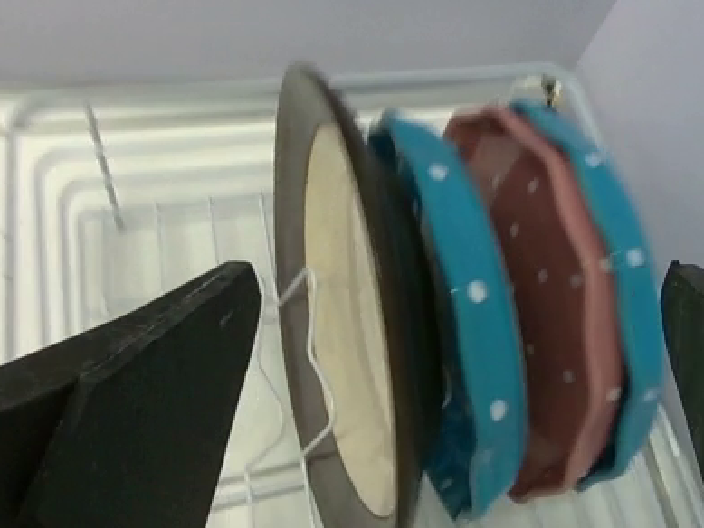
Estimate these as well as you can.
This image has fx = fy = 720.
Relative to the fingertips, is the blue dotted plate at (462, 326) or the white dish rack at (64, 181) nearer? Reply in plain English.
Should be the blue dotted plate.
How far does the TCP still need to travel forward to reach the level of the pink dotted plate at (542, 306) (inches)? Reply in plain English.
2.7 inches along the approach axis.
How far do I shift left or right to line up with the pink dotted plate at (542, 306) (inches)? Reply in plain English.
1.4 inches to the right to line up with the pink dotted plate at (542, 306).
